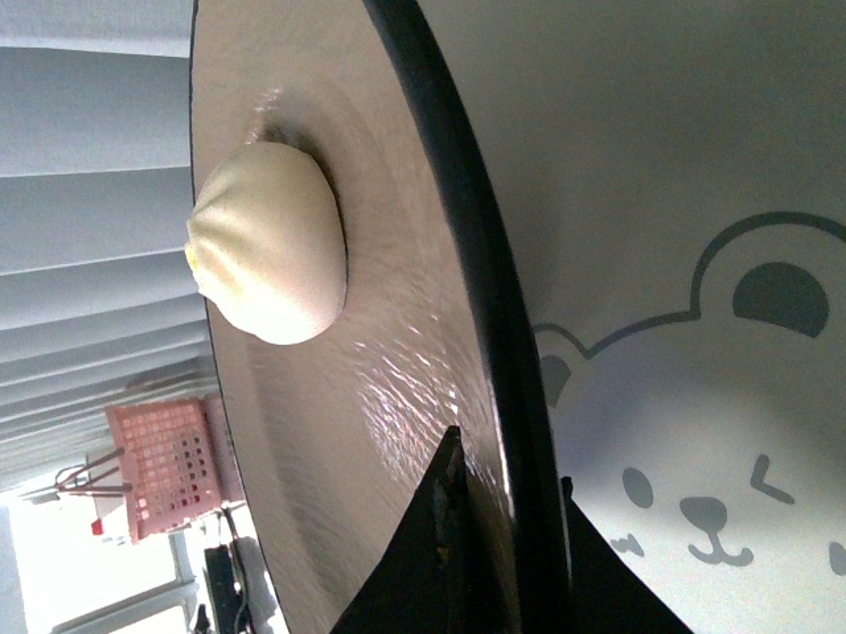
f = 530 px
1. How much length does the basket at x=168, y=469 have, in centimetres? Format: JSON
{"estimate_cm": 25}
